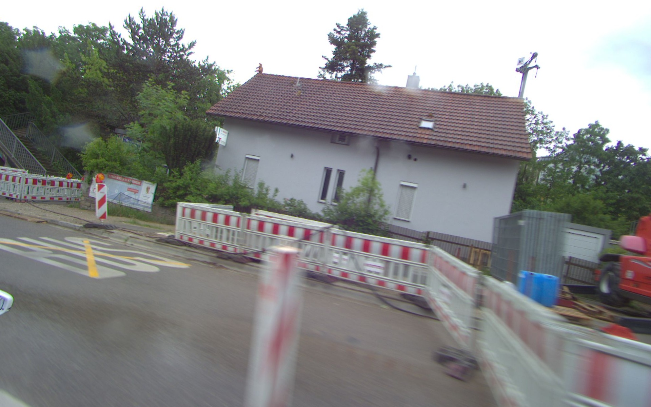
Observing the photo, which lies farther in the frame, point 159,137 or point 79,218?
point 159,137

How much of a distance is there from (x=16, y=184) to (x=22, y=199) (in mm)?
640

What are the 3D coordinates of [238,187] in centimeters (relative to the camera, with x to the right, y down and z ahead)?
(-363, -98, 1368)

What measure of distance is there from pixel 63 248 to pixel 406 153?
11.5 metres

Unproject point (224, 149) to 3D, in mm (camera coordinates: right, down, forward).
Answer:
(-4953, -2967, 16224)

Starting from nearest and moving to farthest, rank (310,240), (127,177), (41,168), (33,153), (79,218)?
(310,240)
(79,218)
(127,177)
(41,168)
(33,153)

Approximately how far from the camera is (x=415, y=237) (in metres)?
12.1

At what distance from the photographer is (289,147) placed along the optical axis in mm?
15236

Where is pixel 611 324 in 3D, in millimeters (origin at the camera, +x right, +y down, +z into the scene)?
(5904, 2240, 6945)

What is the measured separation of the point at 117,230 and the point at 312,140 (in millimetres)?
8329

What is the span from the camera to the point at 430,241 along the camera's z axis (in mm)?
12066

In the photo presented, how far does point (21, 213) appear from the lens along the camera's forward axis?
1092 centimetres

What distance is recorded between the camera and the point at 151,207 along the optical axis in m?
14.1

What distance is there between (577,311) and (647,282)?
2112 millimetres

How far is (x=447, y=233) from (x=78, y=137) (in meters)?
22.8

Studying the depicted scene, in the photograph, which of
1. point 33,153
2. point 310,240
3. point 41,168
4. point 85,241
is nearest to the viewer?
point 310,240

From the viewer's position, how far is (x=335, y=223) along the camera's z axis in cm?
1272

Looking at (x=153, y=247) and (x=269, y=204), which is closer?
(x=153, y=247)

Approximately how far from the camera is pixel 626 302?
872cm

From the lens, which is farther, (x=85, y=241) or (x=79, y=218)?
(x=79, y=218)

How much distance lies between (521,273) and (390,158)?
7371 millimetres

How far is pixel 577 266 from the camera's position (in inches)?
438

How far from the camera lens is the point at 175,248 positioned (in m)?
8.55
